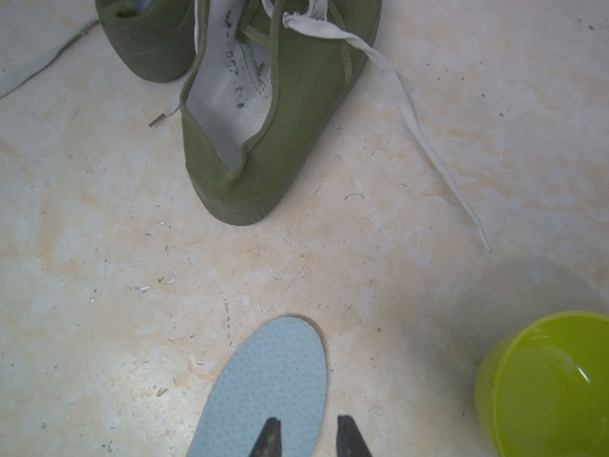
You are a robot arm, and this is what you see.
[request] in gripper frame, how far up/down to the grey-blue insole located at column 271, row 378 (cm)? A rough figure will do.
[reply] 8 down
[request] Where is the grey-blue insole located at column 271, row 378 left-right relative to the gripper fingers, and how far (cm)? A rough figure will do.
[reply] 3 left
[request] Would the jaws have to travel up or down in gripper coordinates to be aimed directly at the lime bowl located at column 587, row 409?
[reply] down
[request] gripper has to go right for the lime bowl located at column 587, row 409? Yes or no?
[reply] yes
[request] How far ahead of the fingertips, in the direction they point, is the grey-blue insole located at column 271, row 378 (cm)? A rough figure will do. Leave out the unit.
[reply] 8
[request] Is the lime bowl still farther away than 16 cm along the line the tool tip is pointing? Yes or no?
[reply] no
